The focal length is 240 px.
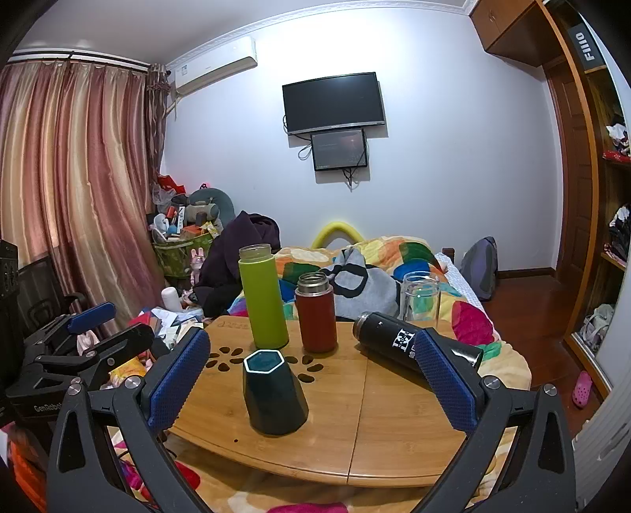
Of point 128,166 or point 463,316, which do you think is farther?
point 128,166

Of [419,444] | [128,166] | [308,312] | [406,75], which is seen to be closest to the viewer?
[419,444]

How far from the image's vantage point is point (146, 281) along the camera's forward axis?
1710 mm

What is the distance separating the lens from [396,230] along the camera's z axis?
182.0 centimetres

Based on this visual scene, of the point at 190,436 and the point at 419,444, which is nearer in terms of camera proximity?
the point at 419,444

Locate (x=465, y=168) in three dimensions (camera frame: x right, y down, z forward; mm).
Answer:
(1211, -728, 1510)

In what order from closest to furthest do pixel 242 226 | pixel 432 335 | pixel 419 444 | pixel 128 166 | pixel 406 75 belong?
pixel 432 335 → pixel 419 444 → pixel 242 226 → pixel 406 75 → pixel 128 166

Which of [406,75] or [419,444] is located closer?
[419,444]

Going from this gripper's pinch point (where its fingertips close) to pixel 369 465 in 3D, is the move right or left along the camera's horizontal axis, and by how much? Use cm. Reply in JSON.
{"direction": "right", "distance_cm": 6.0}

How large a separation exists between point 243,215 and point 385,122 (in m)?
1.240

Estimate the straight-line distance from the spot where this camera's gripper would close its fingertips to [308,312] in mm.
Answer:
247

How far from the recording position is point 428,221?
1728mm

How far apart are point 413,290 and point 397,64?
1942 mm

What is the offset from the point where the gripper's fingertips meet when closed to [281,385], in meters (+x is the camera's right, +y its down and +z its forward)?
(-0.030, 0.092, 0.100)

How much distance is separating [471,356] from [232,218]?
1.991 m

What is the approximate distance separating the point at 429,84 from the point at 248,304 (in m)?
2.010

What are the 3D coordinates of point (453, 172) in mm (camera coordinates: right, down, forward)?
(1106, -687, 1550)

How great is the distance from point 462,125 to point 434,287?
1.817 metres

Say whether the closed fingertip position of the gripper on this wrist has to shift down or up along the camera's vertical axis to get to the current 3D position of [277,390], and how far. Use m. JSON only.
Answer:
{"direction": "down", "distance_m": 0.095}

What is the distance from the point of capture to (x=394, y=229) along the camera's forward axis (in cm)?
182.2

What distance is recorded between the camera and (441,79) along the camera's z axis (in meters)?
1.298

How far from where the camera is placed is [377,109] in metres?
1.476

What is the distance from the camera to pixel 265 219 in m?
1.281

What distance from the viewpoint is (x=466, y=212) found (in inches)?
63.82

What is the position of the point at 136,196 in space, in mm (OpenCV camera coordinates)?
(-1520, -576, 1688)

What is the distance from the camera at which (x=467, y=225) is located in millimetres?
1650

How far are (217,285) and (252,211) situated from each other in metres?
1.069
